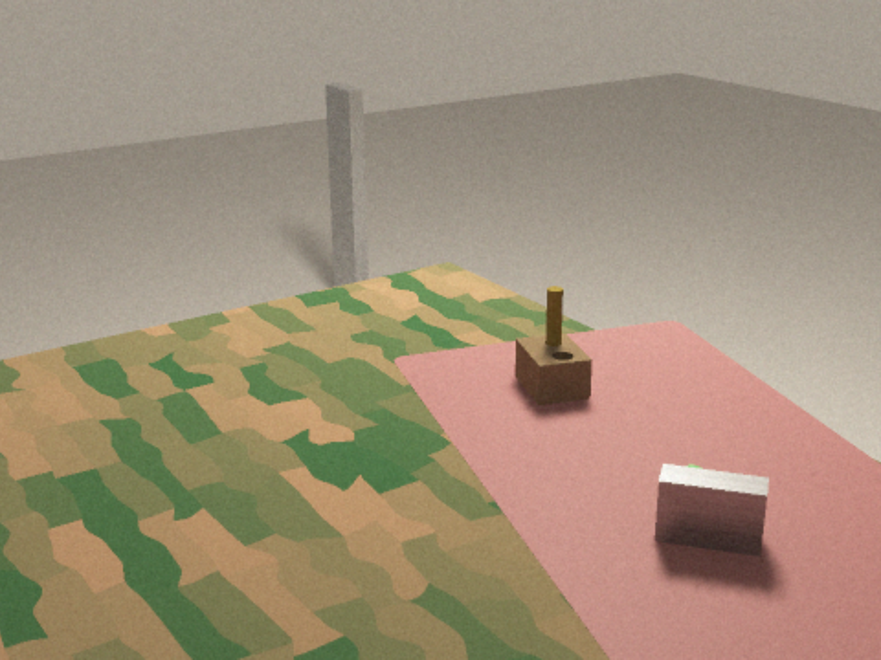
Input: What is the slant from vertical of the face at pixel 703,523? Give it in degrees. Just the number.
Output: 0
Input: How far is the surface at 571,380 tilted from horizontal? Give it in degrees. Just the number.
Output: 90
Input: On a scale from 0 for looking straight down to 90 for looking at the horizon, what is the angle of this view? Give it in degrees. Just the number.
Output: 68
